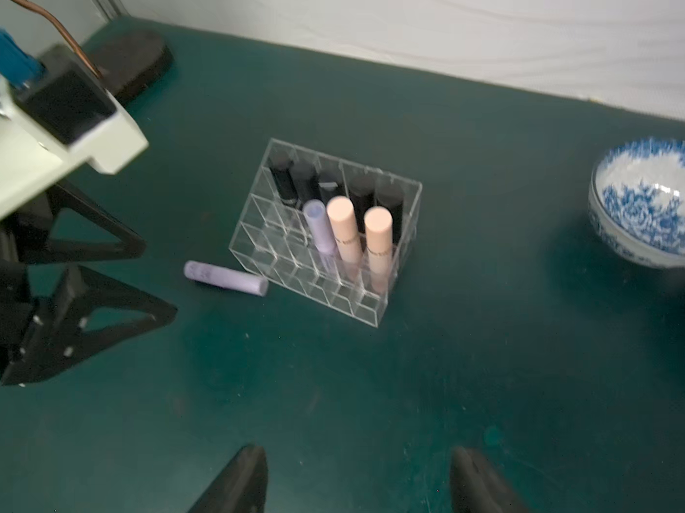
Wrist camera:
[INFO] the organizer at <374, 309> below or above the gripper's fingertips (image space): above
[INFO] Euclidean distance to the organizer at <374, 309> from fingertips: 0.205 m
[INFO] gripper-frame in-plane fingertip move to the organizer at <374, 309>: right: 0.019 m, down: 0.068 m
